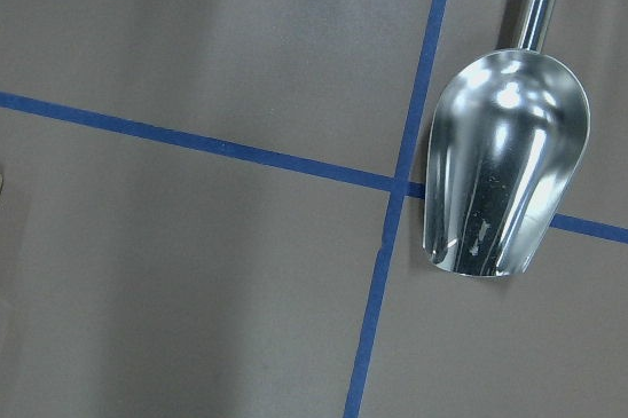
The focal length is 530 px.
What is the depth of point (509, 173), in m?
0.330
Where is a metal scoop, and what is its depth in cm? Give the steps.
Position in the image: (505, 174)
Edges: (463, 69), (589, 134)
Size in the image = √((589 − 463)² + (134 − 69)²) = 142 px
Physical size ≈ 8.6 cm
Distance = focal length × physical size / size in the image = 530 × 8.6 / 142 = 32.1 cm
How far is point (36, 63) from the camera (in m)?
0.355
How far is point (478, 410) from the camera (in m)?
0.357
